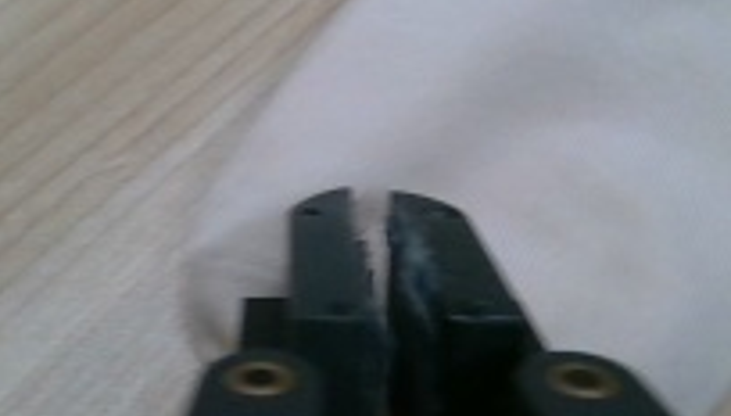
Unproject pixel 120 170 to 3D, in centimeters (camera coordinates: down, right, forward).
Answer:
(-0.6, -3.8, 11.7)

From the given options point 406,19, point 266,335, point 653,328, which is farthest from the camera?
point 406,19

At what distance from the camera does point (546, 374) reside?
0.07m

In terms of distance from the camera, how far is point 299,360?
7.2cm

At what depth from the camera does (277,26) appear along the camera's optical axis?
0.445 feet

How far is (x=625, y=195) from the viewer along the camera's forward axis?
115 mm

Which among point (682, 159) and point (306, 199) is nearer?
point (306, 199)

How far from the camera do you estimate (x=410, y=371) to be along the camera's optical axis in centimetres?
8.3

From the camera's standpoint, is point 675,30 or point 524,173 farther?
point 675,30

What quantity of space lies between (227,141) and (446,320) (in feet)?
0.19

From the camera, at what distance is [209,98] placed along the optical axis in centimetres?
12.6

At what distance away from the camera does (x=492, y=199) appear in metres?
0.11

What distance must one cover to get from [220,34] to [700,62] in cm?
8.0

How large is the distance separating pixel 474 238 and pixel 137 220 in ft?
0.17

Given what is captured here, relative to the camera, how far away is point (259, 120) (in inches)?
4.65

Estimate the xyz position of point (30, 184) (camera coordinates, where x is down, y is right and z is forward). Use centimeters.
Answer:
(-0.3, -5.0, 11.3)

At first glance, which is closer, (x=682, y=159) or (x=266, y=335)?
(x=266, y=335)

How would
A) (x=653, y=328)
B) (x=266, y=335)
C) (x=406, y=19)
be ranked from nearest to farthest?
(x=266, y=335) < (x=653, y=328) < (x=406, y=19)

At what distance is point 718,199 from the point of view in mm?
120

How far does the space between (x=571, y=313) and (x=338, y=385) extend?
4.1 centimetres

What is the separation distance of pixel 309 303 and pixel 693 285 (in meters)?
0.06

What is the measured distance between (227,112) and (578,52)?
0.187 feet

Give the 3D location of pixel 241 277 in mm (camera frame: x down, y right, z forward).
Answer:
(9, -16, 99)
